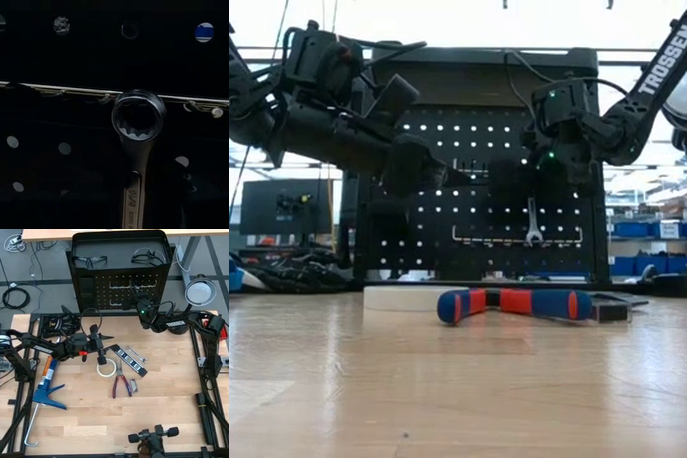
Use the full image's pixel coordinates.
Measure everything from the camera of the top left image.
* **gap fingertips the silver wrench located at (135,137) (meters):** 0.017
